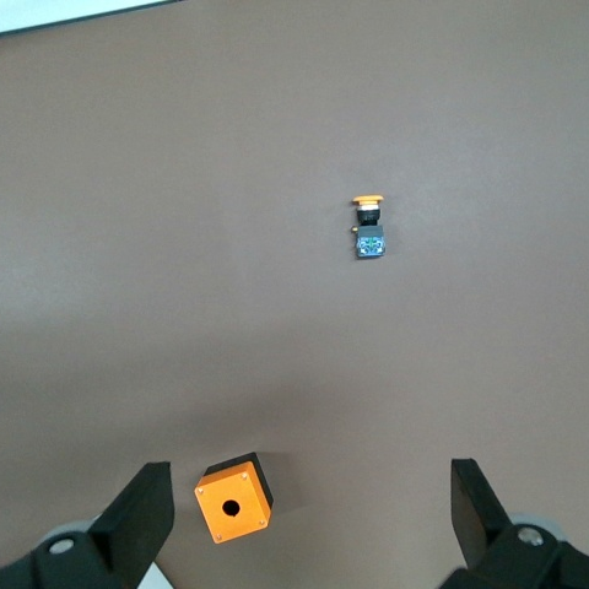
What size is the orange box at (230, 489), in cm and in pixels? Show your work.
True span ≈ 9.0 cm
Opposite edges: (222, 465), (246, 534)
Span in pixels = √((246 - 222)² + (534 - 465)²) = 73 px
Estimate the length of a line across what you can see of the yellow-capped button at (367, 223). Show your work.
True span ≈ 7.8 cm
Opposite edges: (367, 195), (369, 258)
Span in pixels = √((369 - 367)² + (258 - 195)²) = 63 px
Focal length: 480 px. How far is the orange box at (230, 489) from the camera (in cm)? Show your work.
Depth = focal length · true span / span in pixels = 480 · 9.0 / 73 = 59.2 cm
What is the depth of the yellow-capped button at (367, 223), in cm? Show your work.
Depth = focal length · true span / span in pixels = 480 · 7.8 / 63 = 59.4 cm
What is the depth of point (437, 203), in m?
0.625
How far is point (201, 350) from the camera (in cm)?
63.8
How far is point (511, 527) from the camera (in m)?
0.112
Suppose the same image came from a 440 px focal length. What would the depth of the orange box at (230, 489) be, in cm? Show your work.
Depth = focal length · true span / span in pixels = 440 · 9.0 / 73 = 54.2 cm
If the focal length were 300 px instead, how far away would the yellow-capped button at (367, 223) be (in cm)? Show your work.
Depth = focal length · true span / span in pixels = 300 · 7.8 / 63 = 37.1 cm
